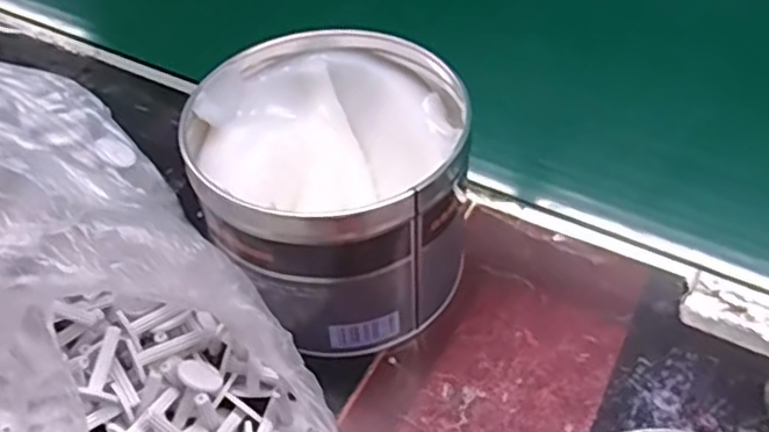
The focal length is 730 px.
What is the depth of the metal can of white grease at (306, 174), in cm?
36.1
